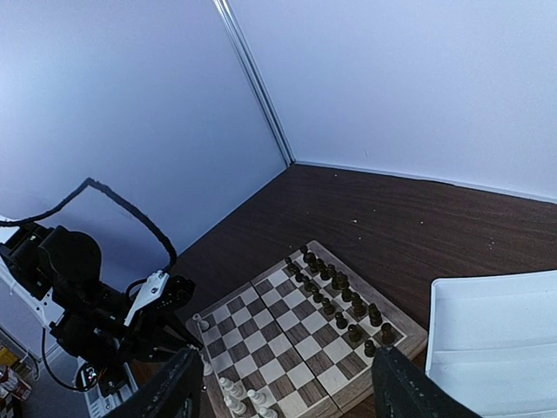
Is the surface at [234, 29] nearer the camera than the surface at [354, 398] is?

no

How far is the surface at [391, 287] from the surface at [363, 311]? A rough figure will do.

approx. 3 inches

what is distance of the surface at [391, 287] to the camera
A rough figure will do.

approx. 17 inches

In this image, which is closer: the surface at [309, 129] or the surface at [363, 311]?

the surface at [363, 311]

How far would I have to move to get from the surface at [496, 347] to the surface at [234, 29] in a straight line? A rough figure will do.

approx. 37 inches

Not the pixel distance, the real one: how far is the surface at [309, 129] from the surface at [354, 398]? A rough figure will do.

approx. 28 inches

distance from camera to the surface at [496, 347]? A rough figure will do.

approx. 11 inches

